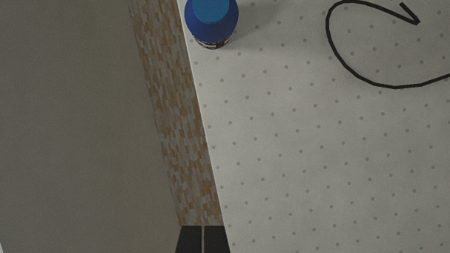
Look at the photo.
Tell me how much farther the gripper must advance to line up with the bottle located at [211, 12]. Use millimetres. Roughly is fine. about 143 millimeters
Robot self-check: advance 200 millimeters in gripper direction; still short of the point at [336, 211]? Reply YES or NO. YES
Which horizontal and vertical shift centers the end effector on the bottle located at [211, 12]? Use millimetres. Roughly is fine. 7 millimeters right, 119 millimeters up
